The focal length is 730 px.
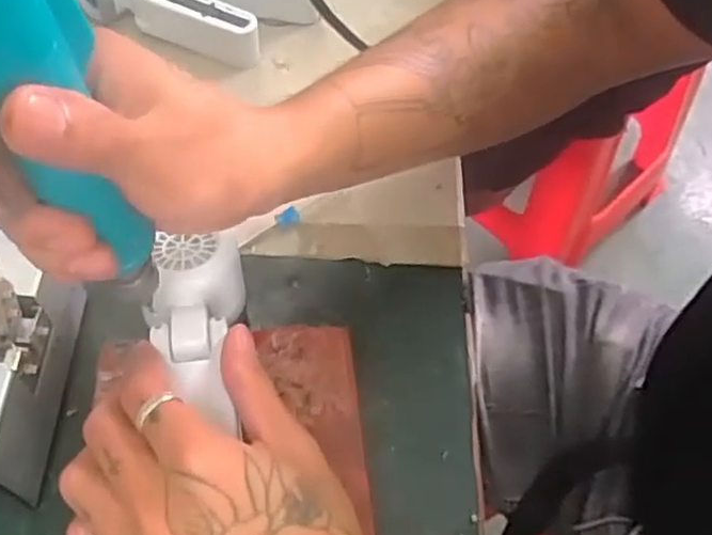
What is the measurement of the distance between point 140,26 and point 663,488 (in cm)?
47.4

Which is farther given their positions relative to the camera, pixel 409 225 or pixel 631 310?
pixel 631 310

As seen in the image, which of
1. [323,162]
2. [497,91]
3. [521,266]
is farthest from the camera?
[521,266]

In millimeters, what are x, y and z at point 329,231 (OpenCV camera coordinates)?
(-17, -23, 456)

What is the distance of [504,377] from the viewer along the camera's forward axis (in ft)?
1.95

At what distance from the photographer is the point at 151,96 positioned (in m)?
0.24

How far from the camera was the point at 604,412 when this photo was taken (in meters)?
0.57

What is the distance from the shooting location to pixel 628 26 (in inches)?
14.75

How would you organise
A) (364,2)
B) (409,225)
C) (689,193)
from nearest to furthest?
(409,225) → (364,2) → (689,193)

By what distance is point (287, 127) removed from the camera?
0.974 ft

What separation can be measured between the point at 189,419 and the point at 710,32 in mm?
294

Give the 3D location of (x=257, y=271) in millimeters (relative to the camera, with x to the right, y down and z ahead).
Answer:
(-60, 2, 443)

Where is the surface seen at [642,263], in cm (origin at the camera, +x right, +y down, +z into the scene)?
(46.9, -1.4, 131.1)

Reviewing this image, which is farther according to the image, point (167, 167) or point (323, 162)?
point (323, 162)

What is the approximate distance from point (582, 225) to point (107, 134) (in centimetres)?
105.2

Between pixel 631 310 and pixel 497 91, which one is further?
pixel 631 310

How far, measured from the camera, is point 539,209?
3.829 ft

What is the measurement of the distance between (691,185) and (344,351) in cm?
117.6

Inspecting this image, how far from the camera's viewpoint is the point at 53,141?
19.8cm

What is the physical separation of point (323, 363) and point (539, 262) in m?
0.34

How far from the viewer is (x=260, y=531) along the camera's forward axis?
282 mm

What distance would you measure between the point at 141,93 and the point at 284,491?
15.9 cm

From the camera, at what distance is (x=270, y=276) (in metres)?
0.44
